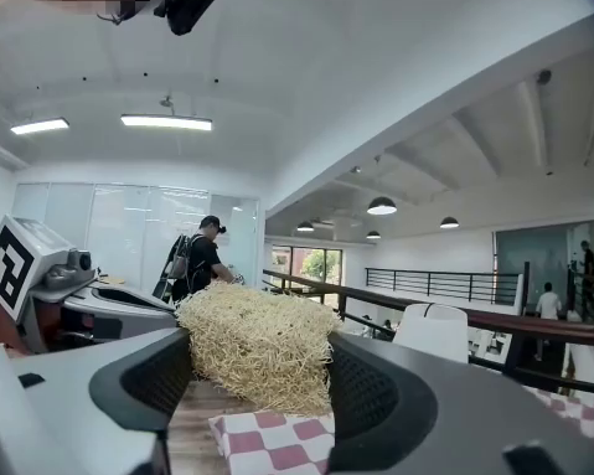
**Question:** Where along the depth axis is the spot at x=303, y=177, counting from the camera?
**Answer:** 240 cm.

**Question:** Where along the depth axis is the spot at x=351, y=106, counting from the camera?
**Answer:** 156 cm.

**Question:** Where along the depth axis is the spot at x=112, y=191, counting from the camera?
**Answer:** 230 cm.

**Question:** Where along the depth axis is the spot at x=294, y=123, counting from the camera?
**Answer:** 265 cm.

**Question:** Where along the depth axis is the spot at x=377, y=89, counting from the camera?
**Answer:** 127 cm.

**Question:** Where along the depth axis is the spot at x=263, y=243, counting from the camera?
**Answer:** 352 cm.

